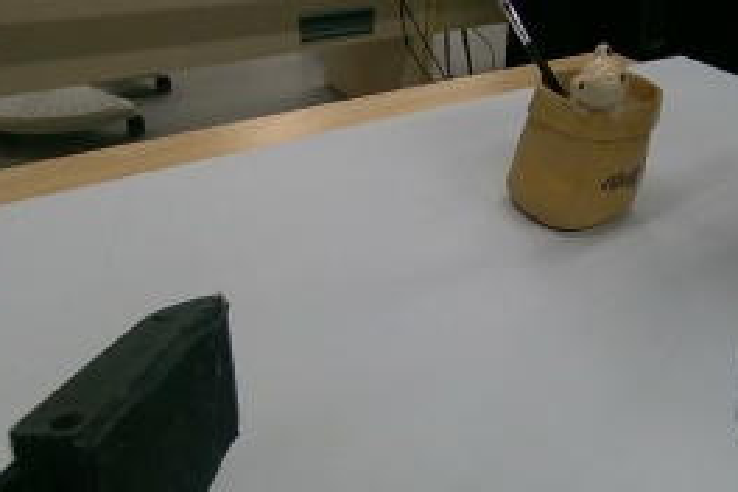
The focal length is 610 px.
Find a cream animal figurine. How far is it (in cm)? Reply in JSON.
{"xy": [602, 79], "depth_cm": 31.0}
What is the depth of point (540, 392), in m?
0.267
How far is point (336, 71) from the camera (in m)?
2.149
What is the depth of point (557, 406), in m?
0.260
